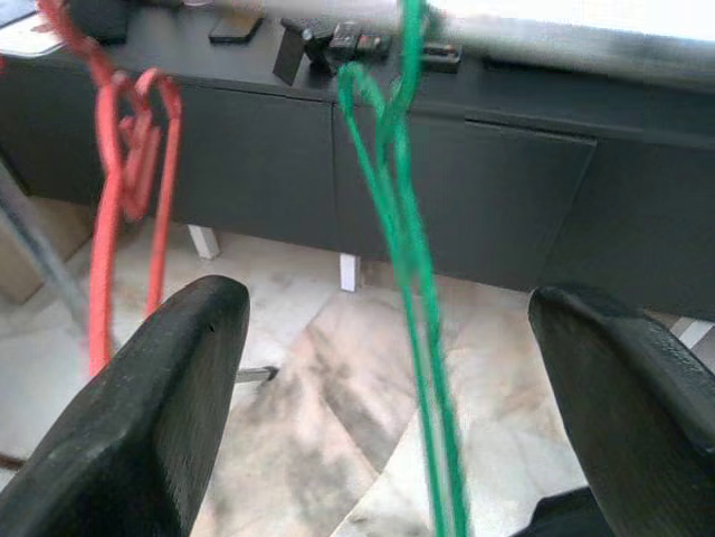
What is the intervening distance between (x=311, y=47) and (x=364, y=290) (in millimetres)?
604

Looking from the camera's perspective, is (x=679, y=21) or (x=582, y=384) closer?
(x=582, y=384)

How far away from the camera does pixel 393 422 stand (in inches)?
36.01

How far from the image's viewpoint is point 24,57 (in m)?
0.775

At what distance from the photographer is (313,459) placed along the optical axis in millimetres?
864

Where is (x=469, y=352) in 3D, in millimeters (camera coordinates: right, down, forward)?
(246, 194, 1024)

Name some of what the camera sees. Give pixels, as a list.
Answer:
- green hanger [409,231]

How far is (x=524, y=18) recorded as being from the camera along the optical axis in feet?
0.411

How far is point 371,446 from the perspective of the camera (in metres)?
0.881

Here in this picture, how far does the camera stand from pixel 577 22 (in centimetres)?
12.1

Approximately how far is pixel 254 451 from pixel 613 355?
35.67 inches

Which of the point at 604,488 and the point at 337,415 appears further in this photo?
the point at 337,415

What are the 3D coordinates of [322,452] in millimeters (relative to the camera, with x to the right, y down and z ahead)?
(-75, 358, 874)

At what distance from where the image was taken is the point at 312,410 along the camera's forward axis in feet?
3.061

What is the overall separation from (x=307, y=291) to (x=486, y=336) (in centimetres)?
44.8

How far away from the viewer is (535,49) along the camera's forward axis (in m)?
0.130

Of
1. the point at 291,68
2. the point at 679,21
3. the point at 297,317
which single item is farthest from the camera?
the point at 297,317
